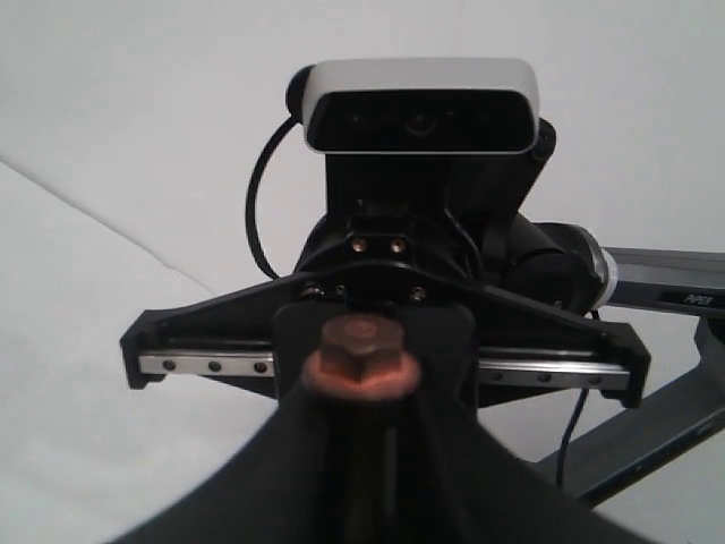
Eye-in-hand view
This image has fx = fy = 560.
- What depth would a depth sensor at the camera report for point (442, 368)? Reply in plain English.
- Measured from the camera, point (442, 368) is 13 cm away.
- i need the depth for point (209, 180)
Reply in plain English.
- Relative to the camera, point (209, 180) sits at a depth of 67 cm.
- camera to point (393, 147) longer than camera to point (127, 158)? Return a boolean.
- False
- What distance is point (646, 154) from the camera at? Reply in plain English.
- The camera sees point (646, 154) at a depth of 65 cm.
- Let me know the depth of point (593, 30). Reply in plain English.
- Point (593, 30) sits 60 cm from the camera.
- How far back from the lens is point (165, 151)? Reply in plain English.
- Looking through the camera, point (165, 151) is about 66 cm away.
